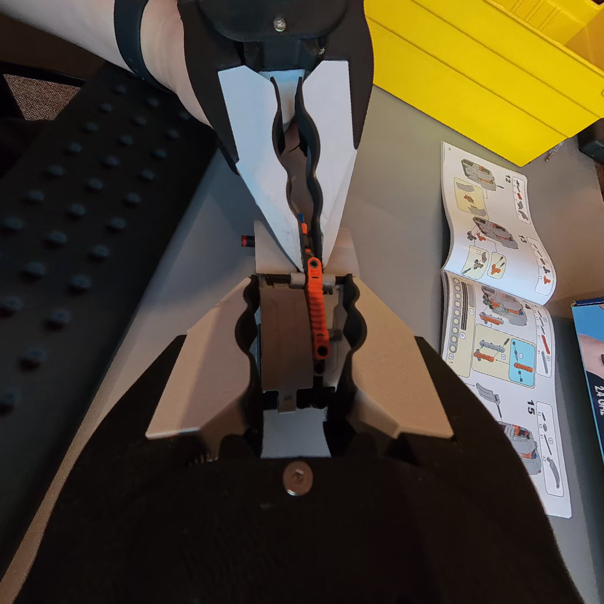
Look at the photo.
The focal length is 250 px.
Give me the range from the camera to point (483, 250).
24.9 centimeters.
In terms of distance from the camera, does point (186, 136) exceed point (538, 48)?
Nope.
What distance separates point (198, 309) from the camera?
17.9 centimeters.
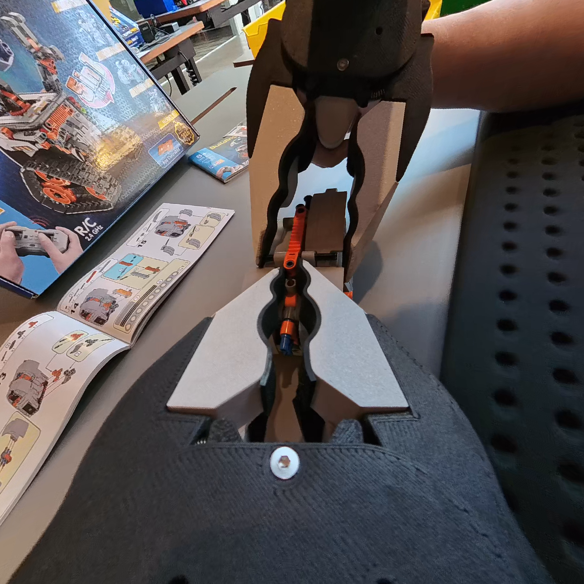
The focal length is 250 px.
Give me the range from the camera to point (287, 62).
13.7 centimeters.
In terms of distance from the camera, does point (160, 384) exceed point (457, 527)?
Yep.
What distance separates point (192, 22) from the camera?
180.1 centimeters.
